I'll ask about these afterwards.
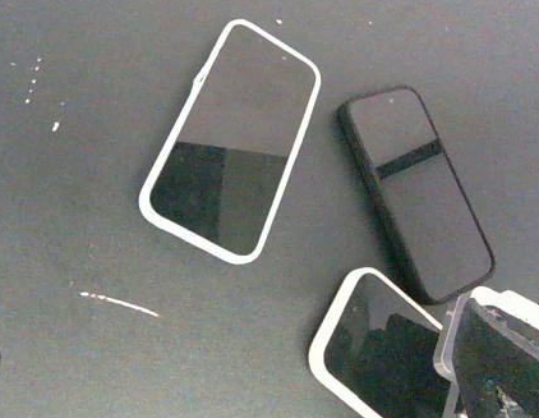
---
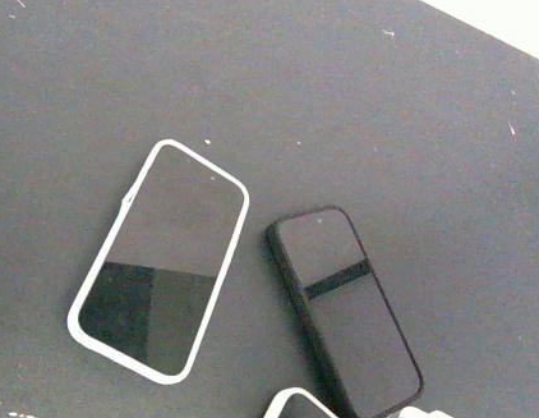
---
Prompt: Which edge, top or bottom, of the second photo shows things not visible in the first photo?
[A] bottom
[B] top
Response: [B]

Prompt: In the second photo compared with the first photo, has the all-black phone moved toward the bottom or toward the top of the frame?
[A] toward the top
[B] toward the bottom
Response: [B]

